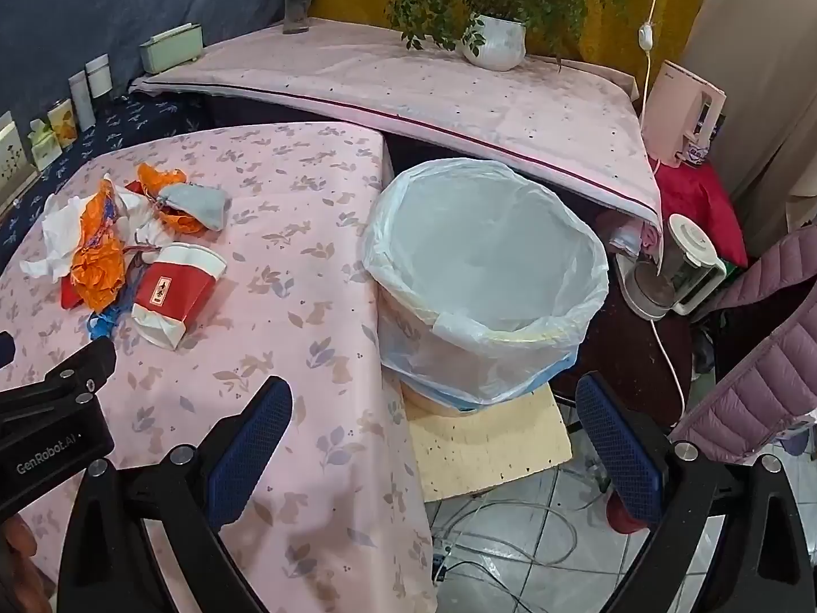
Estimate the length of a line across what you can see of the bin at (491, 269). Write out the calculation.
True size ≈ 22.0 cm
Edge pixels: (365, 232), (583, 339)
Apparent size = √((583 − 365)² + (339 − 232)²) = 243 px
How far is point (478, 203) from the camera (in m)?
0.46
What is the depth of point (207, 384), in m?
0.23
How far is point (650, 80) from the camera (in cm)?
73.1
